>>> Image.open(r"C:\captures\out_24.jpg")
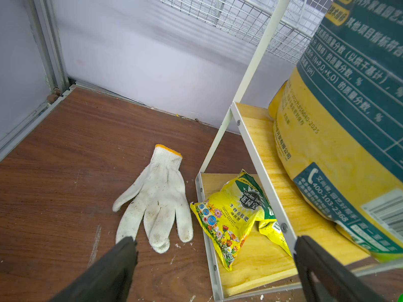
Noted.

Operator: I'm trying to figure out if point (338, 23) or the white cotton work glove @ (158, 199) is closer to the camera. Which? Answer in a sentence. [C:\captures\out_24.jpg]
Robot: Of point (338, 23) and the white cotton work glove @ (158, 199), nearest the camera position is point (338, 23).
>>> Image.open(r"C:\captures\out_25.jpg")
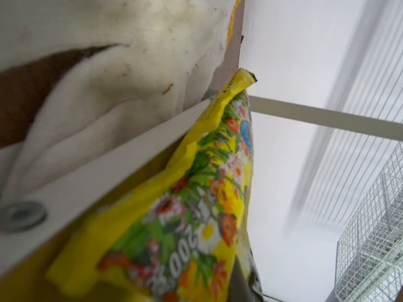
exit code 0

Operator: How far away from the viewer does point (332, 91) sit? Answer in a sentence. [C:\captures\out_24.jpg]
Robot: The z-distance from the camera to point (332, 91) is 118 millimeters.
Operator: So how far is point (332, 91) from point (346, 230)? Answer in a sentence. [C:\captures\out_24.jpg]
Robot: The 3D distance between point (332, 91) and point (346, 230) comes to 103 millimeters.
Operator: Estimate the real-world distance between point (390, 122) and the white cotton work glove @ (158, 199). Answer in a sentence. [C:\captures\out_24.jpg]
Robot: distance from point (390, 122) to the white cotton work glove @ (158, 199) is roughly 310 millimeters
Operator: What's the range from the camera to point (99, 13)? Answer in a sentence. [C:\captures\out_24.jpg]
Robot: Point (99, 13) appears at a camera distance of 380 millimeters.
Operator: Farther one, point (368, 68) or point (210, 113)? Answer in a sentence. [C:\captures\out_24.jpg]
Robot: Of point (368, 68) and point (210, 113), the one with the larger depth is point (210, 113).
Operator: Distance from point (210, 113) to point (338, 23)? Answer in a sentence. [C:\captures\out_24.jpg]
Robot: The straight-line distance between point (338, 23) and point (210, 113) is 429 millimeters.
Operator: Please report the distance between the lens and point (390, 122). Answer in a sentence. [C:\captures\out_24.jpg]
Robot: From the lens, point (390, 122) is about 90 millimeters away.
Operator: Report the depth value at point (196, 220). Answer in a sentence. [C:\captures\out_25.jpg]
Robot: Looking through the camera, point (196, 220) is about 69 millimeters away.
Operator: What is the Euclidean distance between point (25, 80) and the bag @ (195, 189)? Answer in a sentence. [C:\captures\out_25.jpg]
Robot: The bag @ (195, 189) lies at a distance from point (25, 80) of about 57 millimeters.
